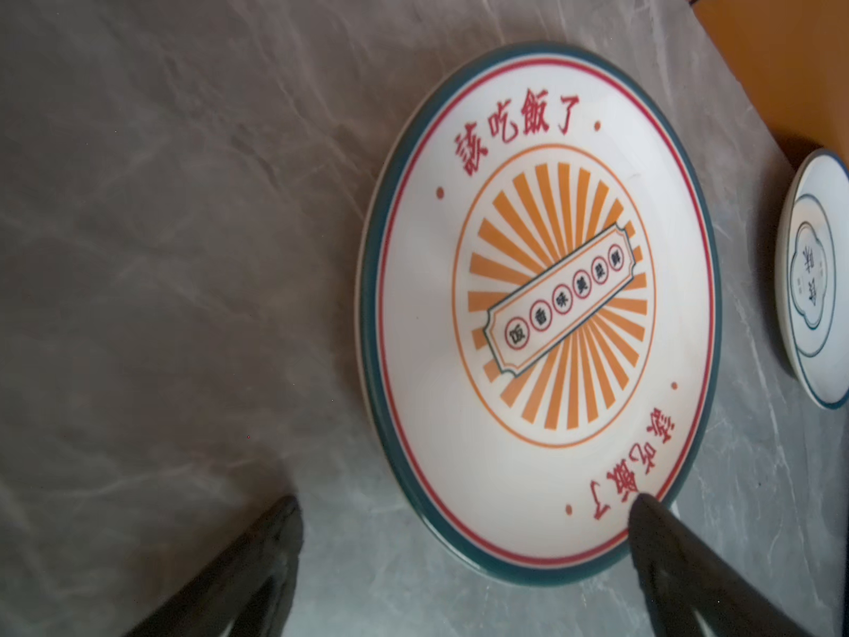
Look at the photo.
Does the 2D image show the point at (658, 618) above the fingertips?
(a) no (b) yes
a
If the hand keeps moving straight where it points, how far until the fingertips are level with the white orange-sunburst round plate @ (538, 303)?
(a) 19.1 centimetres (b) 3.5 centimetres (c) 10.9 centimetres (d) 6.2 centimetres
d
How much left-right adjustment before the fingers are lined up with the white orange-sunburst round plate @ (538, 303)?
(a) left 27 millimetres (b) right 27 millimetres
b
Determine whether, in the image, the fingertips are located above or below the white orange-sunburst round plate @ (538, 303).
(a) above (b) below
b
